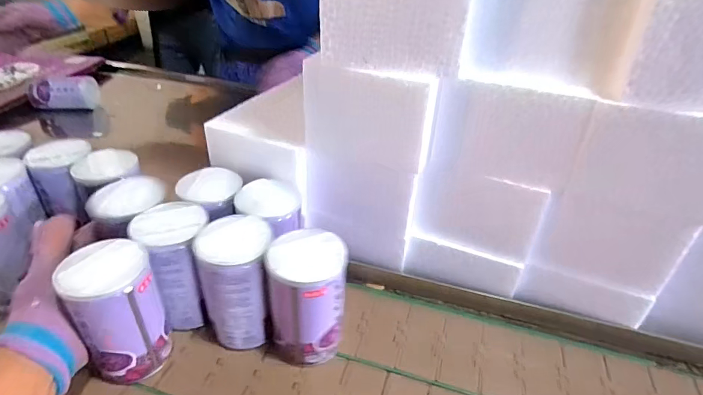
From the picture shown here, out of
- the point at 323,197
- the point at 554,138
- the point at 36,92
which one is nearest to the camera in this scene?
the point at 554,138

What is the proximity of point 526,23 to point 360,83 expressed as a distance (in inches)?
5.23

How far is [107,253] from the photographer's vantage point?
334mm

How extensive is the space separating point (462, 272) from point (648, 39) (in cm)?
25.9

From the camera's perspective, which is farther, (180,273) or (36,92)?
(36,92)

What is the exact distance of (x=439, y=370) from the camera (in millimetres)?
388

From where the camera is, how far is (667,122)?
299 millimetres

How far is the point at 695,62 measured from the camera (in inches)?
10.99

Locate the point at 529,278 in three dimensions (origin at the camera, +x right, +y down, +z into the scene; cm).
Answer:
(17.5, 7.9, 41.1)

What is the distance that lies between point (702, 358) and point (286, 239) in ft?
1.356

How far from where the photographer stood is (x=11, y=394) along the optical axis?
27.2 cm

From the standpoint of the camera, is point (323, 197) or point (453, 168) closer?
point (453, 168)

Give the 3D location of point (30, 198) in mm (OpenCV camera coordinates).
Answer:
(-342, 1, 446)

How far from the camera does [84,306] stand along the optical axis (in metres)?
0.326

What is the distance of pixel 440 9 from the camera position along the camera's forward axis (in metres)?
0.304

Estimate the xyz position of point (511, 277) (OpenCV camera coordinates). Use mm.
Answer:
(160, 80, 418)

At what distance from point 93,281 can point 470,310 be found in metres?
0.352

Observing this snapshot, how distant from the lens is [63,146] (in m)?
0.466

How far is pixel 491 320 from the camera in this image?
437 mm

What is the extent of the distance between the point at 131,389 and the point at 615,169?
43.8 cm

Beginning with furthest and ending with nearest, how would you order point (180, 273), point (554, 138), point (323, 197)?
point (323, 197)
point (180, 273)
point (554, 138)

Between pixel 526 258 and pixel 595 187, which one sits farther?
pixel 526 258

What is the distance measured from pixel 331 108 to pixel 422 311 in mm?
231
